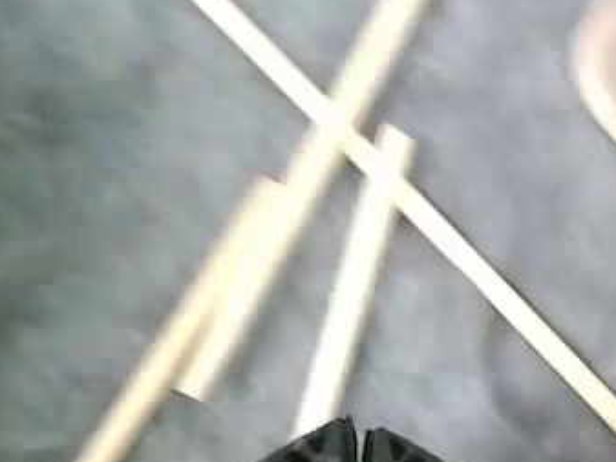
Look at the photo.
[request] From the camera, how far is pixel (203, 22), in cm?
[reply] 19.8 centimeters
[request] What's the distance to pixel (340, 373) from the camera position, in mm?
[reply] 184 millimeters
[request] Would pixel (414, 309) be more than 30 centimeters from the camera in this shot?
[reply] no
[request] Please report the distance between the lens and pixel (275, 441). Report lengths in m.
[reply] 0.183 meters
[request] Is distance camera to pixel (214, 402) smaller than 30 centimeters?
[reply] yes
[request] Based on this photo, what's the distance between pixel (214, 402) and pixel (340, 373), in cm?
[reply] 2.9 centimeters
